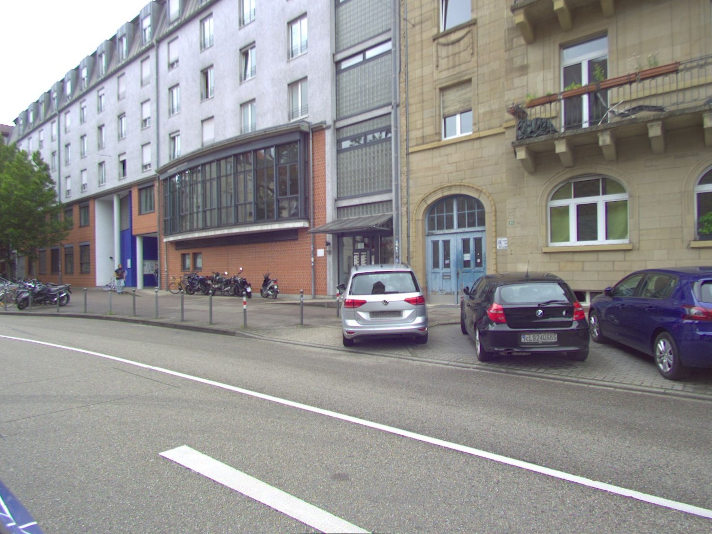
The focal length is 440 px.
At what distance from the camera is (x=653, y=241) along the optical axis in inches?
438

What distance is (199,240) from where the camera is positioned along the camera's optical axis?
2448cm

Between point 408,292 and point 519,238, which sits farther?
point 519,238

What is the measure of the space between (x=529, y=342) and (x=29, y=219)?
3615 cm

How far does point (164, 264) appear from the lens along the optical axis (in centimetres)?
2724

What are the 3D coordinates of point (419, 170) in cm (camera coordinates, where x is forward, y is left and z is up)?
(1577, -223, 332)

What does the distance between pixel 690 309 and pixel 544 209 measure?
736 centimetres

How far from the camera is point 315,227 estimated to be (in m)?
19.0

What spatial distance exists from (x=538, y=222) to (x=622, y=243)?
2127mm

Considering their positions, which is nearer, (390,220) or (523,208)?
(523,208)

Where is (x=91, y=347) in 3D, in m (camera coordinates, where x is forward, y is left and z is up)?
(9.61, 5.82, -1.73)

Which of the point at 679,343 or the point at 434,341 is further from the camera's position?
the point at 434,341

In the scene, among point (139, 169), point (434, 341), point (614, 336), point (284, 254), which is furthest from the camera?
point (139, 169)

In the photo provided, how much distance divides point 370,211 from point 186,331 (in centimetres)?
845

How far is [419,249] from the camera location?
51.6ft

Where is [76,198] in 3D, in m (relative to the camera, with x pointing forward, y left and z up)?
(36.61, 23.47, 5.59)

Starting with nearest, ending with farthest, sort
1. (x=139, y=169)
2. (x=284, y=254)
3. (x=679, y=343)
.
1. (x=679, y=343)
2. (x=284, y=254)
3. (x=139, y=169)

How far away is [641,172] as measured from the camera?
37.0 feet

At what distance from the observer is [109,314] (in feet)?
53.5

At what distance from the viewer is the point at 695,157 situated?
10.6 meters

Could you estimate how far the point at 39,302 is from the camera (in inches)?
753

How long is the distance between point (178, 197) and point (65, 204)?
68.8ft

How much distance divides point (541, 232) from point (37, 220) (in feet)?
119
